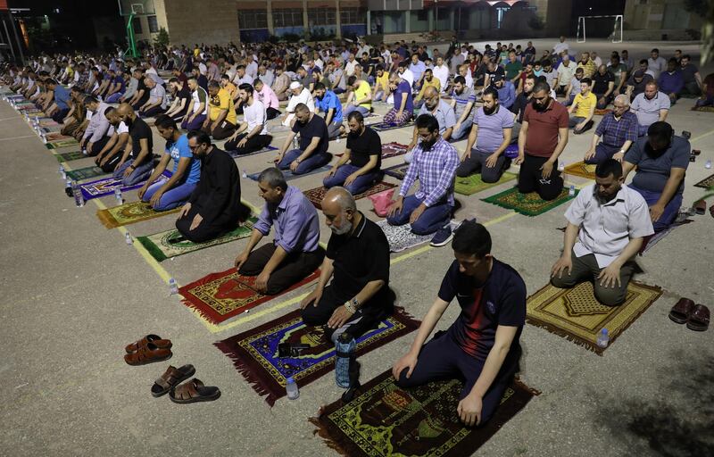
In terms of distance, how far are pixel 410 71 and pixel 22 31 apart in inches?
1792

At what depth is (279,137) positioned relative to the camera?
14375 millimetres

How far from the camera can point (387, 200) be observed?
8.45 metres

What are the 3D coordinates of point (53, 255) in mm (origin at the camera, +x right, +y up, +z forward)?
(-4560, -409, 7441)

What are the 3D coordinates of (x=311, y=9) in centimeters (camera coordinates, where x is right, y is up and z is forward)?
(-492, 2392, 5412)

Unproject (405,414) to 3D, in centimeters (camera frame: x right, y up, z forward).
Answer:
(39, -151, 402)

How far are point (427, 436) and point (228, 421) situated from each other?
165 centimetres

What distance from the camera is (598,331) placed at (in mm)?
4992

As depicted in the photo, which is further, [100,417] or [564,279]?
[564,279]

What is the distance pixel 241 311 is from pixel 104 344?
144 centimetres

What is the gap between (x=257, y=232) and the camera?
6.18m

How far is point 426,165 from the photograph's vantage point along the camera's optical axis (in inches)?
298

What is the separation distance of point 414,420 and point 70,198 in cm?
901

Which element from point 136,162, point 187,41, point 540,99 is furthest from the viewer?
point 187,41

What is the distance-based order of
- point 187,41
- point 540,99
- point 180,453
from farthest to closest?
point 187,41 > point 540,99 > point 180,453

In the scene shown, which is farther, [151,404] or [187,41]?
[187,41]

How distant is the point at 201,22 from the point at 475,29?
33934mm

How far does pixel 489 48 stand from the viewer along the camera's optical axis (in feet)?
93.9

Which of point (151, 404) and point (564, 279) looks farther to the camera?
point (564, 279)

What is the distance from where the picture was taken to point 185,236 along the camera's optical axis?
301 inches

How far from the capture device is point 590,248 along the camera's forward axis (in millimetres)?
5648

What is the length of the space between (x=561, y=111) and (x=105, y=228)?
26.4 feet

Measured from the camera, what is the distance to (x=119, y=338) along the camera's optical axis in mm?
5324
